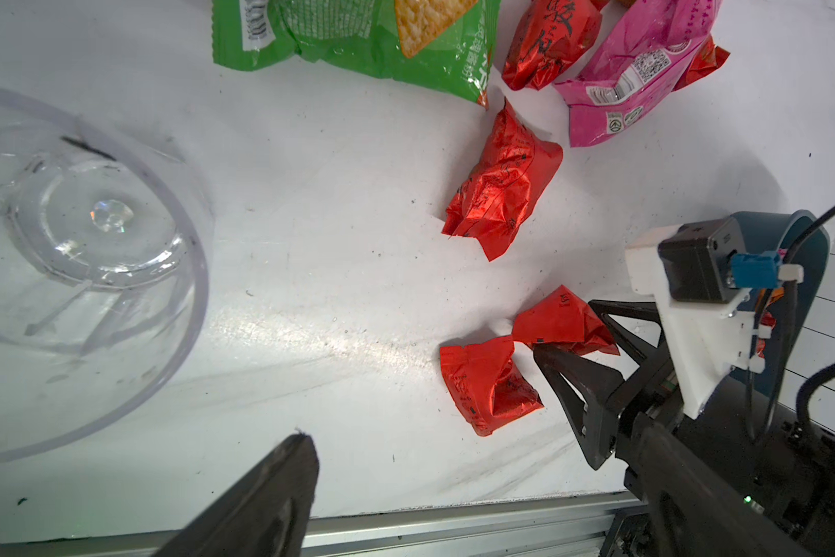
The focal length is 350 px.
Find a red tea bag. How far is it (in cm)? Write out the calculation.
Location: (493, 393)
Edge pixels: (471, 345), (507, 422)
Span in pixels = sqrt((507 - 471)^2 + (422 - 345)^2) = 85 px
Actual span ≈ 5.8 cm
Distance = focal length * actual span / span in pixels = 350 * 5.8 / 85 = 23.9 cm
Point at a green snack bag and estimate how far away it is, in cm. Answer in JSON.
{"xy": [386, 9], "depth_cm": 15.5}
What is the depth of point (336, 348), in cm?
21.2
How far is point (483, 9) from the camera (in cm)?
16.8
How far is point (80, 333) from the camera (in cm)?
15.1
